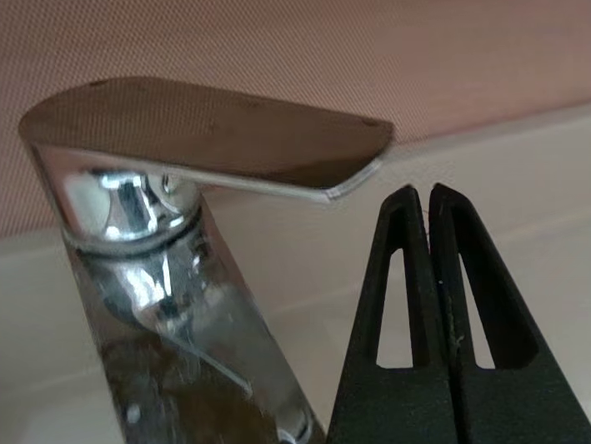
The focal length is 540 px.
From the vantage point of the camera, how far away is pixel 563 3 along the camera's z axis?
252 millimetres

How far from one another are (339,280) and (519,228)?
117mm

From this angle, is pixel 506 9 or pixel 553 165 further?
pixel 553 165

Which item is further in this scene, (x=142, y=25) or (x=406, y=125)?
(x=406, y=125)

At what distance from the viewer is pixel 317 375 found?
0.26 m

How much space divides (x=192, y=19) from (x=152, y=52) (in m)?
0.02

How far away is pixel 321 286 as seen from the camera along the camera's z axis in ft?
0.94

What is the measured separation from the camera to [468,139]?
273mm

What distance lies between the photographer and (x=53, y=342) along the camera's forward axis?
25.3 cm

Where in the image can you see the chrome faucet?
(175,196)

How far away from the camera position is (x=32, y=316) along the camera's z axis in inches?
9.51

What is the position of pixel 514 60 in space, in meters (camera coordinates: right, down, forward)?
(0.109, -0.081, 0.261)

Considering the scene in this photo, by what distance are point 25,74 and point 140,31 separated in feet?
0.13

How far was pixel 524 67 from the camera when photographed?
26.6 centimetres

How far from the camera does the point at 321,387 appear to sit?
0.26m

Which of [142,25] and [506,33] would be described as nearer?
[142,25]

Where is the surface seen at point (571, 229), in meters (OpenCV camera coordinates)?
(0.172, 0.005, 0.320)

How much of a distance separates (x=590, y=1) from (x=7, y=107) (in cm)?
26.1
